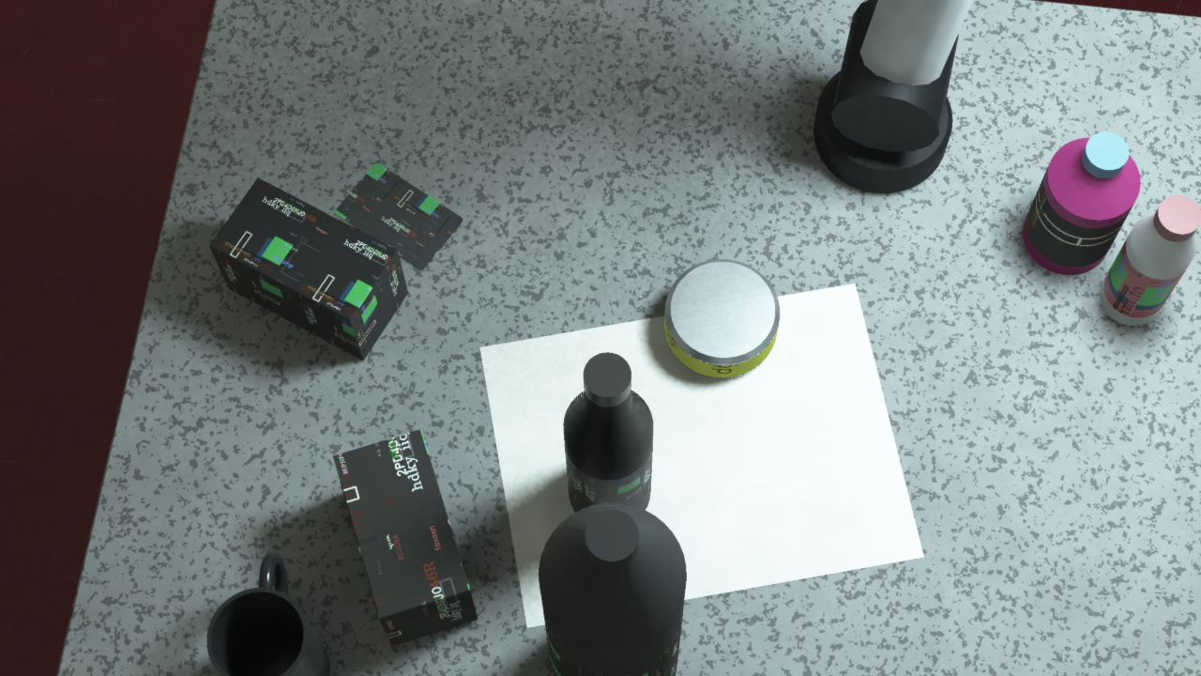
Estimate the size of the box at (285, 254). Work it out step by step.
True size ≈ 14.0 cm
Edges: (226, 223), (394, 313)
Size in pixels = √((394 − 226)² + (313 − 223)²) = 191 px
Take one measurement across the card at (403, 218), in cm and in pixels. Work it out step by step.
True size ≈ 8.4 cm
Edges: (355, 187), (442, 244)
Size in pixels = √((442 − 355)² + (244 − 187)²) = 104 px
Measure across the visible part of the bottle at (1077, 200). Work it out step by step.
True size ≈ 6.5 cm
Edges: (1042, 182), (1123, 223)
Size in pixels = √((1123 − 1042)² + (223 − 182)²) = 91 px
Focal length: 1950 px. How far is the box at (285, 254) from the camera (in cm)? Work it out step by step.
Distance from the camera = focal length × true size ÷ size in pixels = 1950 × 14.0 ÷ 191 = 142.9 cm
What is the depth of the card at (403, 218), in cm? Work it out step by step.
Distance from the camera = focal length × true size ÷ size in pixels = 1950 × 8.4 ÷ 104 = 157.5 cm
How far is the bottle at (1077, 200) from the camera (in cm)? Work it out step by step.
Distance from the camera = focal length × true size ÷ size in pixels = 1950 × 6.5 ÷ 91 = 139.3 cm
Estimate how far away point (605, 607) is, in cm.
111.9
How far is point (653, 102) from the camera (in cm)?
154.3
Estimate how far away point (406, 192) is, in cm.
151.4
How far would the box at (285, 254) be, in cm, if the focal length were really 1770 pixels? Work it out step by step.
Distance from the camera = focal length × true size ÷ size in pixels = 1770 × 14.0 ÷ 191 = 129.7 cm
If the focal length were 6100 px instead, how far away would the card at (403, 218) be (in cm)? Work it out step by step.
Distance from the camera = focal length × true size ÷ size in pixels = 6100 × 8.4 ÷ 104 = 492.7 cm
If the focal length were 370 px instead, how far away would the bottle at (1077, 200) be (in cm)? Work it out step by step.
Distance from the camera = focal length × true size ÷ size in pixels = 370 × 6.5 ÷ 91 = 26.4 cm
